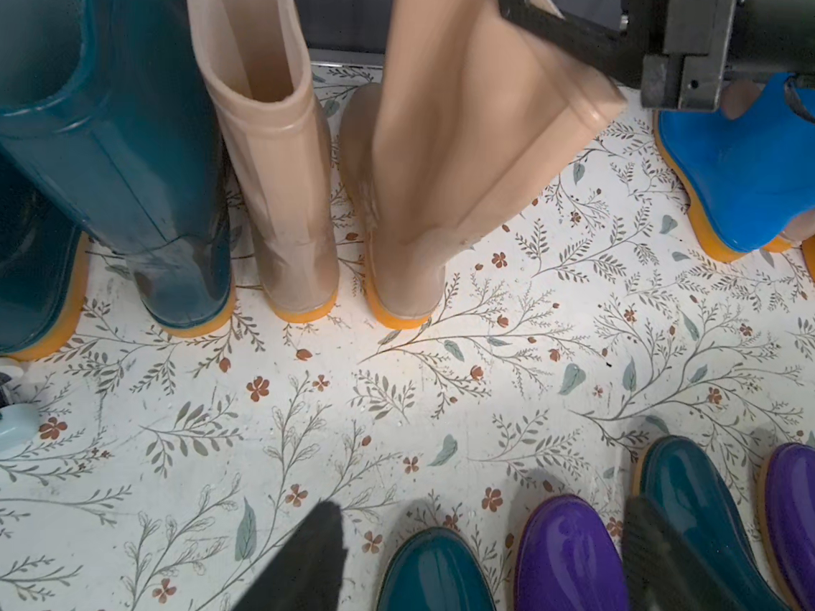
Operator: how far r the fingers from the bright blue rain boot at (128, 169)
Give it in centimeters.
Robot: 17.9
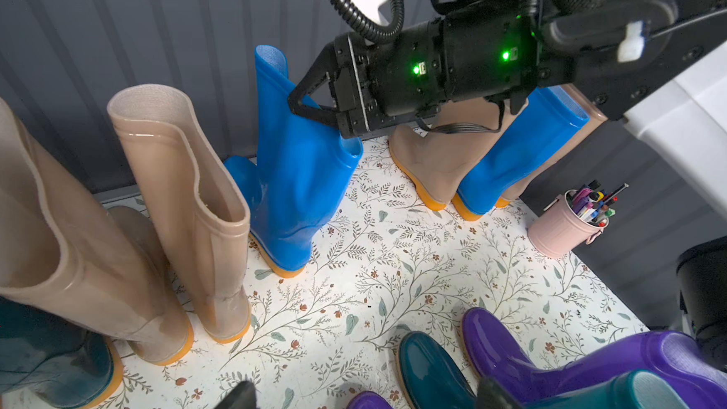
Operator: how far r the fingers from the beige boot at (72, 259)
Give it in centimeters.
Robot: 17.9
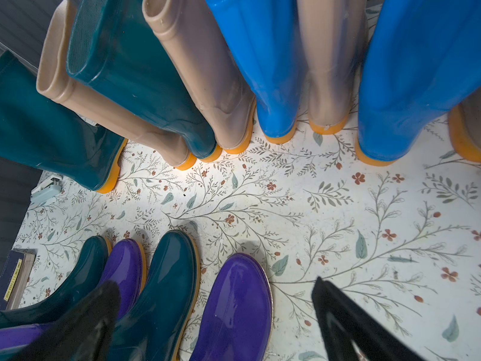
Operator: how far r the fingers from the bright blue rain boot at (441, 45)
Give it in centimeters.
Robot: 19.9
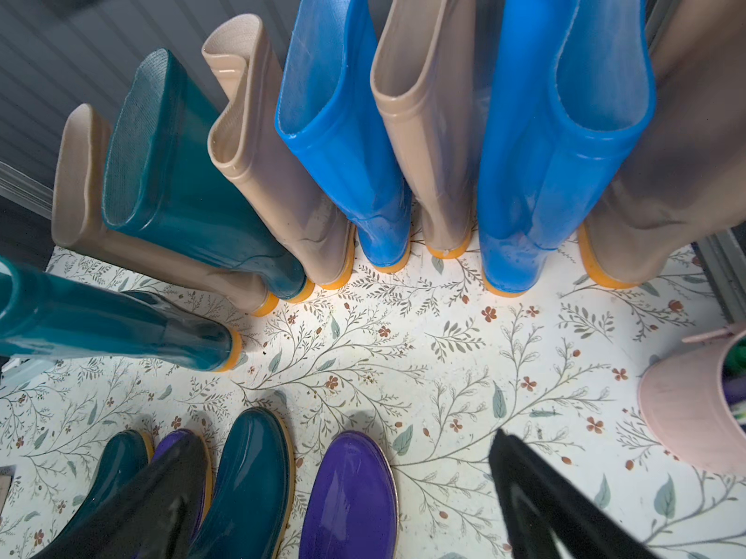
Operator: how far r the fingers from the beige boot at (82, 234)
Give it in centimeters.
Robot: 25.7
